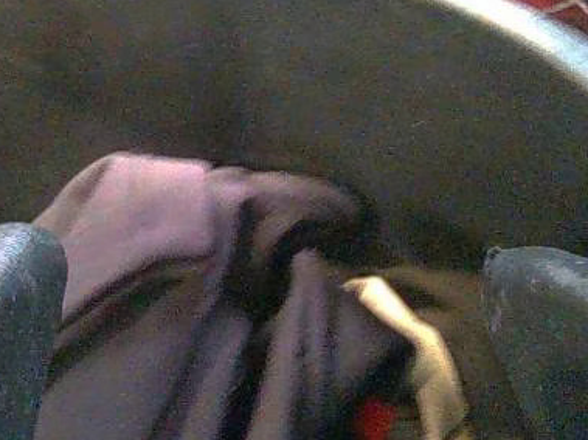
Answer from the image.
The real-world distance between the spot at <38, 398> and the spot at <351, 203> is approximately 16.5 centimeters.
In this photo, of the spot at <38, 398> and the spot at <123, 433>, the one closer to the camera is the spot at <38, 398>.
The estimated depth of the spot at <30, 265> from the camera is 8.2 centimeters.
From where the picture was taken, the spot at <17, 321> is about 7.3 centimeters away.
